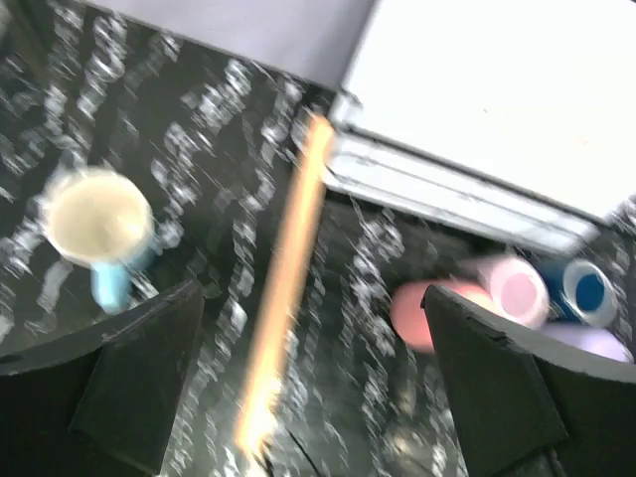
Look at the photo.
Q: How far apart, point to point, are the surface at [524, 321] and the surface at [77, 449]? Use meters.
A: 0.457
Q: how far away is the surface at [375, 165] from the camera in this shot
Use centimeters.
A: 42.6
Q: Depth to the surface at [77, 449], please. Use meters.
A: 0.073
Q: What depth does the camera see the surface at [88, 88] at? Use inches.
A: 18.0
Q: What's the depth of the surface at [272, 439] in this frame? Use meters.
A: 0.435
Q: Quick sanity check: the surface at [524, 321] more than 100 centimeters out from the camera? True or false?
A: False
